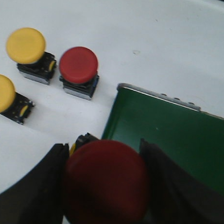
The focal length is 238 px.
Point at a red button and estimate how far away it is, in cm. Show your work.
Position in the image: (106, 183)
Edge pixels: (61, 185), (148, 185)
Apparent size = 148 − 61 = 87 px
Actual size ≈ 3.7 cm
Distance = focal length × actual size ÷ apparent size = 238 × 3.7 ÷ 87 = 10.1 cm
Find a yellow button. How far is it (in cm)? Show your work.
Position in the image: (25, 46)
Edge pixels: (6, 45), (45, 45)
Apparent size = 45 − 6 = 39 px
Actual size ≈ 3.8 cm
Distance = focal length × actual size ÷ apparent size = 238 × 3.8 ÷ 39 = 23.2 cm
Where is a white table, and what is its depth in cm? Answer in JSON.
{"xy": [151, 43], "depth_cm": 31.9}
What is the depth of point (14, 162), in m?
0.28
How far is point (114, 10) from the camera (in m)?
0.33
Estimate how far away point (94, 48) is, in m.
0.32
